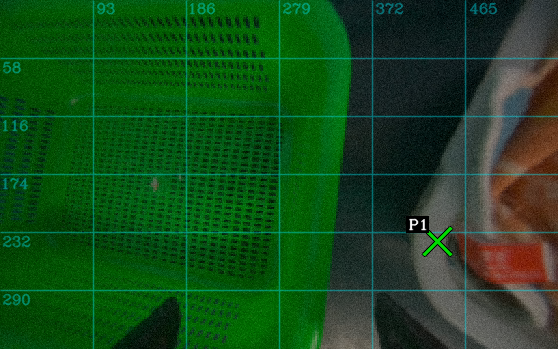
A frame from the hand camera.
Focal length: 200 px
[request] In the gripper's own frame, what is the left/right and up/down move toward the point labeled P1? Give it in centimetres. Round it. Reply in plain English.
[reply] Needs 8 cm right and 2 cm up to point at the point labeled P1.
